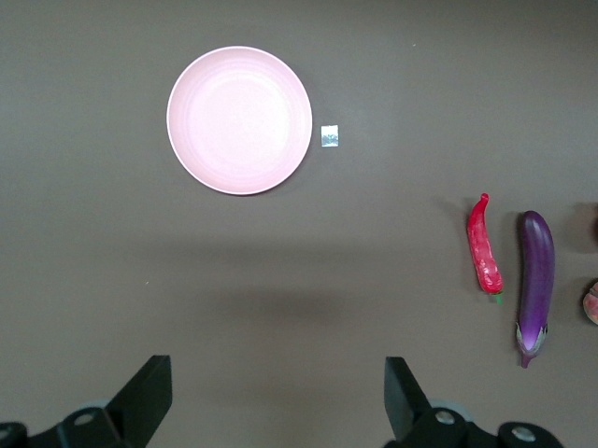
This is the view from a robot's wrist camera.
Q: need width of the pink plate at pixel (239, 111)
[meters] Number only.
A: 0.198
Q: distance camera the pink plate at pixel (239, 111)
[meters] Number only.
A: 0.513
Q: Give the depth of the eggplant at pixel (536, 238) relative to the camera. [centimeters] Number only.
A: 52.8
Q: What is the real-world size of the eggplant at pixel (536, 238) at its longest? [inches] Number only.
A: 8.7
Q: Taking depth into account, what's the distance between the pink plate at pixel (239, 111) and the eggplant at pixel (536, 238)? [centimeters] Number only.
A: 47.0
